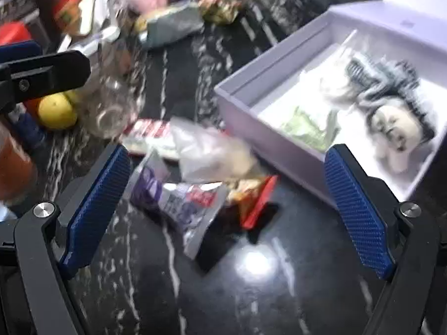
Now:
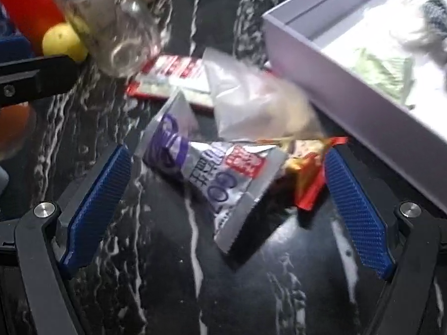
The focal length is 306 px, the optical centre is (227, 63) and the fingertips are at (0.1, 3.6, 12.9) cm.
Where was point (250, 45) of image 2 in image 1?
[208, 109]
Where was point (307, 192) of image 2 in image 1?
[249, 216]
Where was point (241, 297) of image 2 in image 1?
[209, 295]
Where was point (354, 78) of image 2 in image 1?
[280, 135]
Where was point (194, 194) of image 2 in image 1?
[169, 224]
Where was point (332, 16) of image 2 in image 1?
[272, 82]
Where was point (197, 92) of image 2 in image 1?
[167, 149]
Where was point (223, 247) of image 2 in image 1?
[191, 257]
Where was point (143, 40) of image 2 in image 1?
[123, 109]
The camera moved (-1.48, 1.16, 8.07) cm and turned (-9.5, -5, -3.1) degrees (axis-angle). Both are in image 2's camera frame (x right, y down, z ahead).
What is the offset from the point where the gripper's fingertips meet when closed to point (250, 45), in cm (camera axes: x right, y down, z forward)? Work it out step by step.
Same point in image 1: (208, 109)
Lens distortion: small
Without the rotation = (208, 109) rotated by (9.5, 5, 3.1) degrees = (234, 58)
Shift in x = 234 - 250 = -16 px
Pixels from centre = 234 - 227 = 7 px
Depth = (focal length * move right - pixels from centre * move ahead) / shift = (306 * (-1.48) - 7 * 8.07) / (-16) = (-452.88 - 56.49) / (-16) = -509.37 / (-16) = 31.8 cm
Right of the camera = (x - centre x) * depth / focal length = (250 - 227) * 31.8 / 306 = 2.4 cm
Down from the camera = (y - centre y) * depth / focal length = (45 - 63) * 31.8 / 306 = -1.9 cm
From the fingertips = (right, down, depth) - fingertips = (2.4, -1.9, 31.8) - (0.1, 3.6, 12.9) = (2.3, -5.5, 18.9) cm
If I closed now, would that point be between the fingertips? no
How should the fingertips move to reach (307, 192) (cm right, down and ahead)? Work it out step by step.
Same point in image 1: (249, 216)
Lens distortion: too large to triangulate
Estimated depth ~ 16.9 cm
Right of the camera ~ 4.8 cm
Down from the camera ~ 7.8 cm
From the fingertips = (right, down, depth) - fingertips = (4.8, 7.8, 16.9) - (0.1, 3.6, 12.9) = (4.7, 4.2, 4.0) cm
If I closed now, would that point be between the fingertips? no
